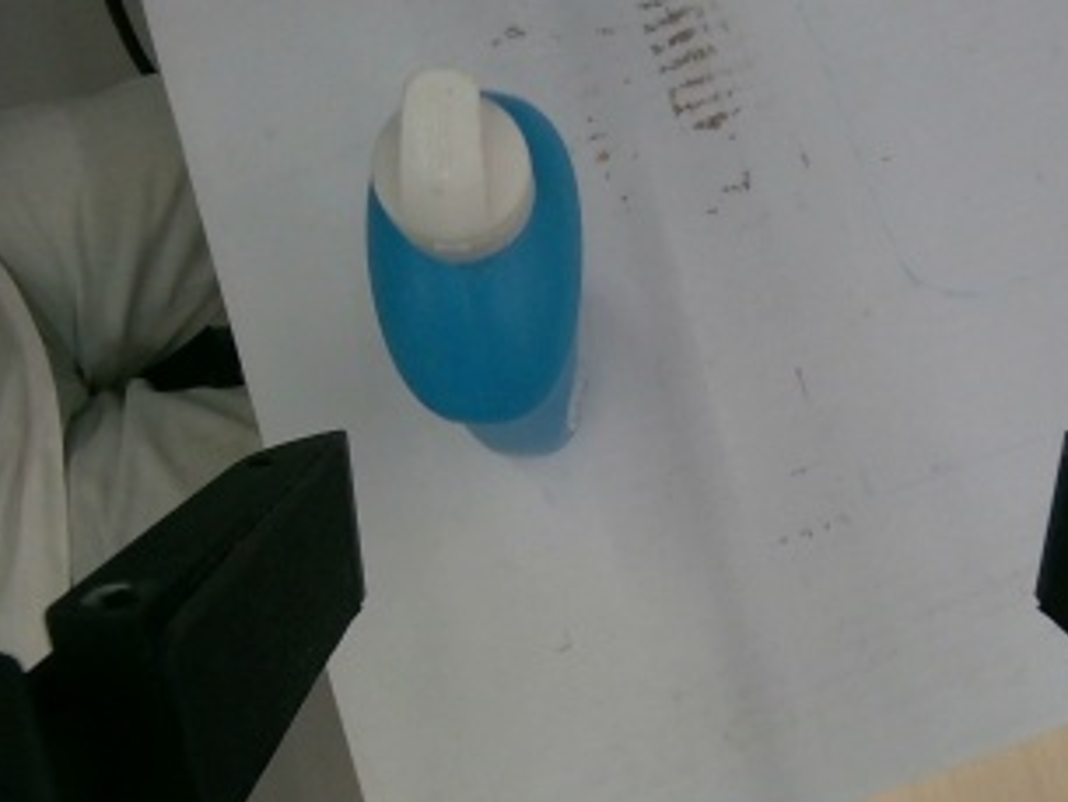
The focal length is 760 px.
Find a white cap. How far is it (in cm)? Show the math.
Pixel: (453, 166)
Edges: (395, 114), (514, 232)
Size in pixels = sqrt((514 - 395)**2 + (232 - 114)**2) = 168 px
True size ~ 3.2 cm
Distance = focal length * true size / size in pixels = 760 * 3.2 / 168 = 14.5 cm
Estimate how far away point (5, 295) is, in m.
0.450
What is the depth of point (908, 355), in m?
0.352
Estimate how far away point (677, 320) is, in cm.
34.9
